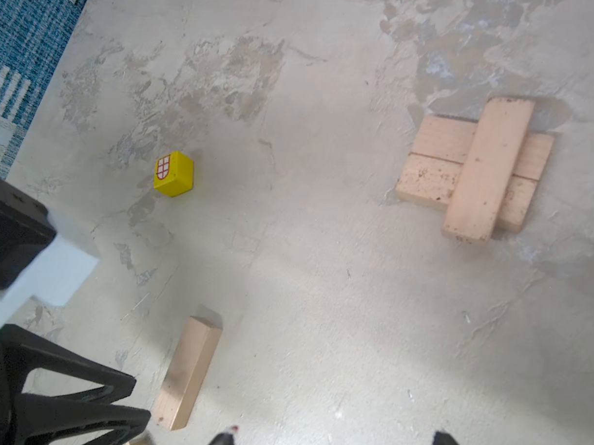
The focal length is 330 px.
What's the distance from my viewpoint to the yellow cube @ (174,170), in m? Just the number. 0.293
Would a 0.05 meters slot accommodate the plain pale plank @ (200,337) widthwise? Yep
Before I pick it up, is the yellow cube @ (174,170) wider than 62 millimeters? Nope
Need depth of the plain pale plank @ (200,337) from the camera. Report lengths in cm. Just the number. 24.8
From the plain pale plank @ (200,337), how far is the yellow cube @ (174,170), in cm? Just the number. 14.3
